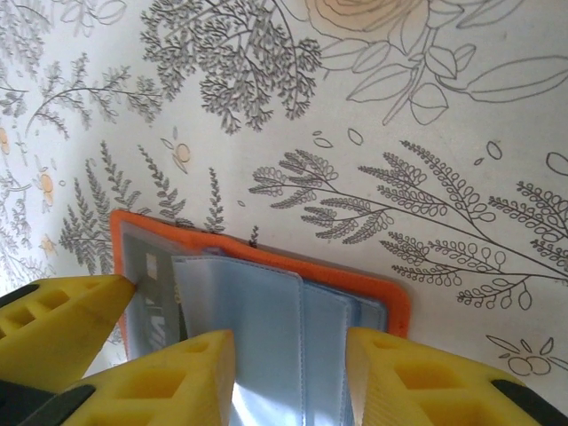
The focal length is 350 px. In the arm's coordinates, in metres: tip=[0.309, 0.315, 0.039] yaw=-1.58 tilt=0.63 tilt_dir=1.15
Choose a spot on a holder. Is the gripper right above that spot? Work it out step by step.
Holder: at (293, 256)
Where the gripper would land: (326, 313)
Gap right in the image: about -0.015 m
Gap up in the image: about 0.015 m
Image right, in the arm's axes = (cos(yaw), sin(yaw)) = (cos(-1.58), sin(-1.58)) = (-0.009, -1.000)
Image up, in the arm's axes = (-sin(yaw), cos(yaw)) = (1.000, -0.009)
Move = gap right * image right + gap up * image up = -0.015 * (-0.009, -1.000) + 0.015 * (1.000, -0.009) = (0.015, 0.015) m
New position = tip + move = (0.309, 0.315) + (0.015, 0.015) = (0.324, 0.330) m
Length of the move = sqrt(0.015^2 + 0.015^2) = 0.021 m
Lined up (within 0.02 m)? 0.021 >= 0.02, so no
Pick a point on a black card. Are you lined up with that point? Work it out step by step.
Black card: at (151, 294)
Where the gripper would land: (326, 313)
Gap right in the image: about -0.089 m
Gap up in the image: about -0.014 m (measured in the arm's xy plane; from this camera angle, the point appears above the landing spot)
Image right, in the arm's axes = (cos(yaw), sin(yaw)) = (cos(-1.58), sin(-1.58)) = (-0.009, -1.000)
Image up, in the arm's axes = (-sin(yaw), cos(yaw)) = (1.000, -0.009)
Move = gap right * image right + gap up * image up = -0.089 * (-0.009, -1.000) + (-0.014) * (1.000, -0.009) = (-0.013, 0.089) m
New position = tip + move = (0.309, 0.315) + (-0.013, 0.089) = (0.296, 0.404) m
Length of the move = sqrt((-0.013)^2 + 0.089^2) = 0.090 m
Lined up (within 0.02 m)? 0.090 >= 0.02, so no
